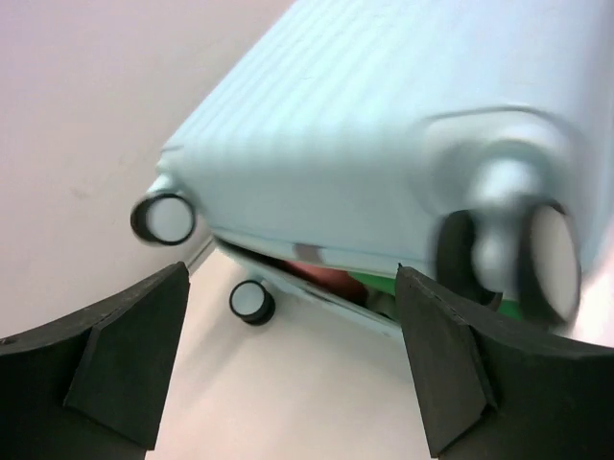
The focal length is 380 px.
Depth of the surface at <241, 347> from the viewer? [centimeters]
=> 52.1
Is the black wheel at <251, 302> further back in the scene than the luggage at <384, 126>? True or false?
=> true
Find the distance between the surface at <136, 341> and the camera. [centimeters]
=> 10.4
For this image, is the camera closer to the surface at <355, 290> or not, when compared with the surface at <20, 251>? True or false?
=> true
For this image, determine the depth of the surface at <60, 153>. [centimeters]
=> 52.7
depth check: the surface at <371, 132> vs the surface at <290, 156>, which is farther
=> surface at <290, 156>
